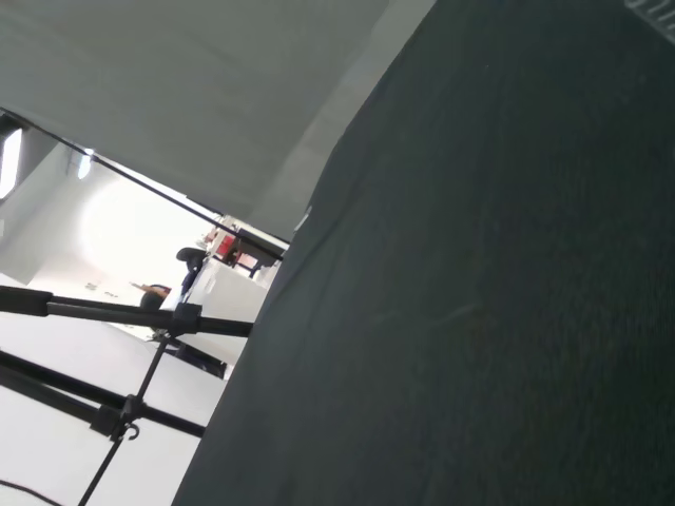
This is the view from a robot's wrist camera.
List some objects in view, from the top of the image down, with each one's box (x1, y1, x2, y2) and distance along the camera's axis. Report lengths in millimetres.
- gray fabric backdrop: [0, 0, 389, 238], 1794 mm
- white desk: [179, 259, 267, 365], 2650 mm
- black tripod: [0, 287, 253, 506], 829 mm

